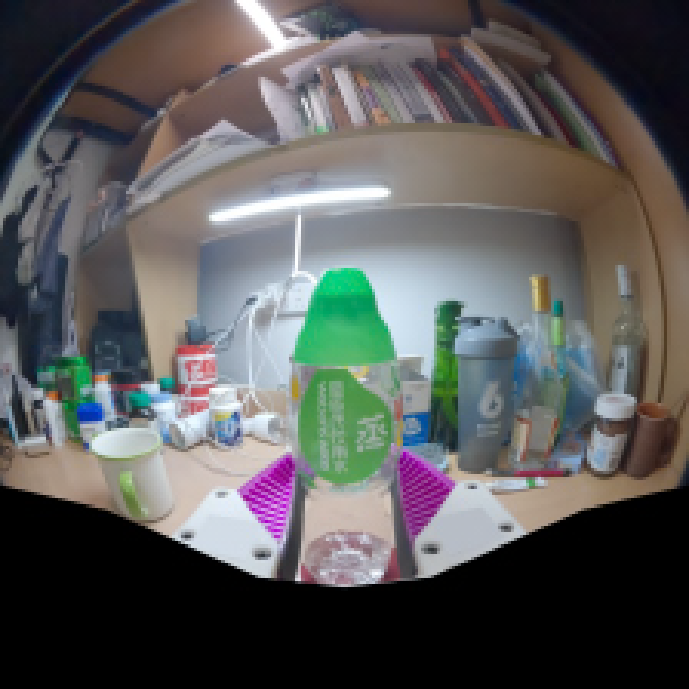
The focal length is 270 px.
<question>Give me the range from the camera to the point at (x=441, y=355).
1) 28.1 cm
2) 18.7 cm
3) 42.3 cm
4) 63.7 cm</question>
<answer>3</answer>
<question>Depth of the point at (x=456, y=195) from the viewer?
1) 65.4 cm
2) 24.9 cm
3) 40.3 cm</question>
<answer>3</answer>
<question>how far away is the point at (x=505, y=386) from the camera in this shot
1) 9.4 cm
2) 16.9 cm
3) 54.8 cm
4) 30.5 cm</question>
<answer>4</answer>
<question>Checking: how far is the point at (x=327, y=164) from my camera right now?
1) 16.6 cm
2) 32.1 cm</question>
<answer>2</answer>
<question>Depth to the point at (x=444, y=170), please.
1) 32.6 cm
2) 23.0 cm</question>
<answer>1</answer>
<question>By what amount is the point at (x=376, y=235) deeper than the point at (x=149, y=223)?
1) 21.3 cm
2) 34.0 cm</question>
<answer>1</answer>
